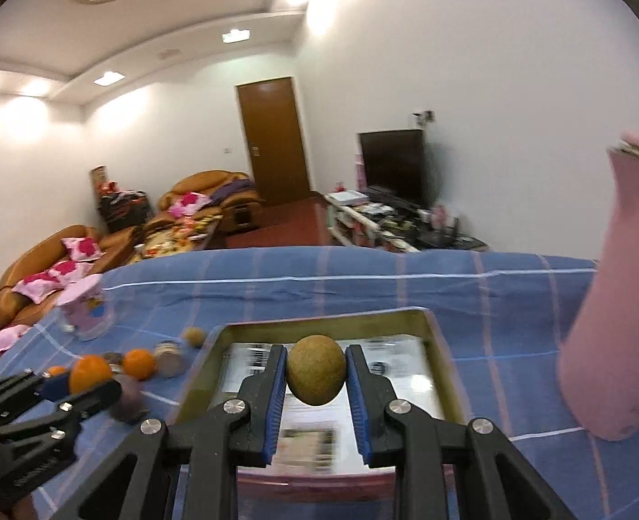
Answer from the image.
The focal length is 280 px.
How far is the brown fruit seen at (315, 370) from where the picture was taken? Answer: It's roughly 10.1 centimetres from the lens.
Estimate depth: pixel (300, 47). Answer: Roughly 314.9 centimetres from the viewpoint.
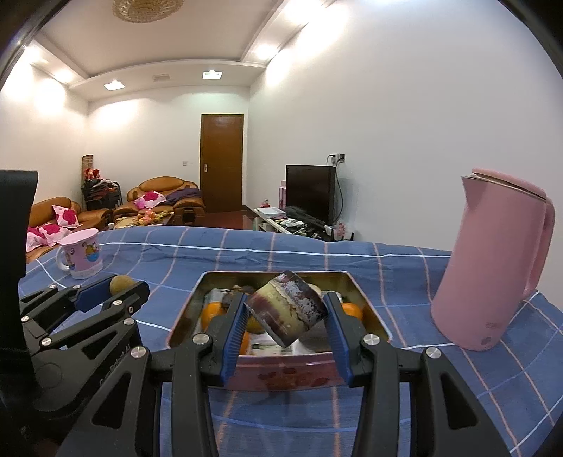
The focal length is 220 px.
How far is the kiwi seen at (121, 284) from where the picture was taken? Answer: It's roughly 13.5 centimetres from the lens.
Estimate depth: the tin seen at (281, 372). Answer: Roughly 15.2 centimetres from the viewpoint.
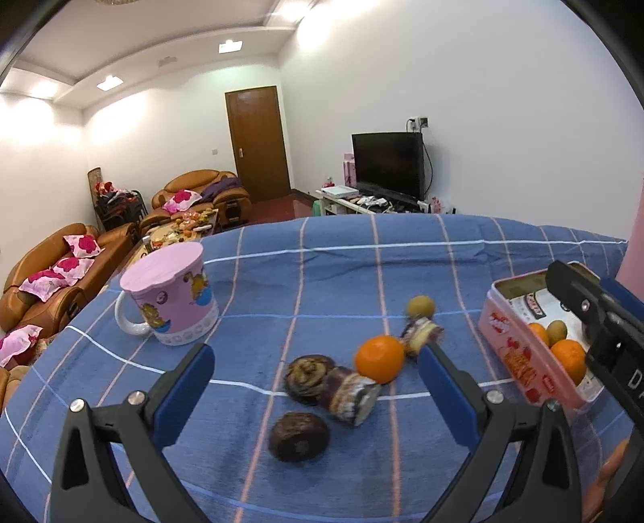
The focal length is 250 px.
How far is the wrapped roll cake seen at (352, 396) from where the picture was taken? Answer: It's roughly 13.5 centimetres from the lens.
Estimate depth: the table seen at (346, 274). Answer: Roughly 28.1 centimetres from the viewpoint.
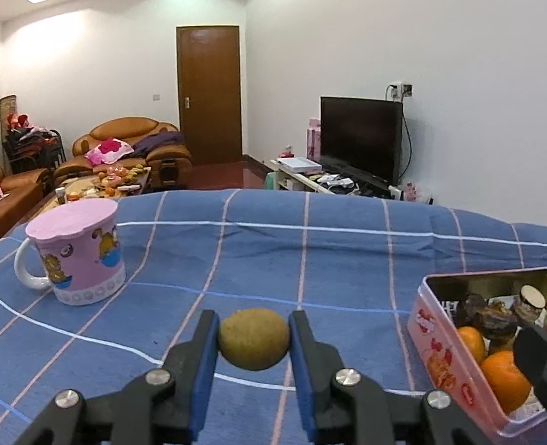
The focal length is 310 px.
How far is the blue checked cloth seen at (261, 252) from where the picture was taken? Answer: It's roughly 31.8 centimetres from the lens.
Estimate depth: the pink lidded mug seen at (75, 252). Answer: Roughly 23.0 centimetres from the viewpoint.
